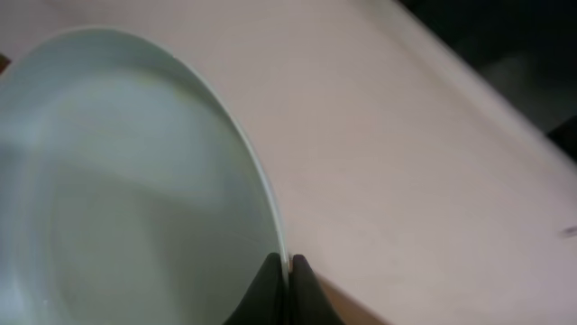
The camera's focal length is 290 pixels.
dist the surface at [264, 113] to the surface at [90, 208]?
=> Somewhere around 0.306 m.
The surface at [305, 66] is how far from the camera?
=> Roughly 0.378 m from the viewpoint.
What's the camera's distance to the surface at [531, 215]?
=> 0.411 m from the camera.
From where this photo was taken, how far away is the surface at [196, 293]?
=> The camera is 0.117 m from the surface at [196, 293].
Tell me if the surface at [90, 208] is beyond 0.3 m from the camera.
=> No.
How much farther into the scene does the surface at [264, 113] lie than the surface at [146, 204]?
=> The surface at [264, 113] sits 0.295 m further back.
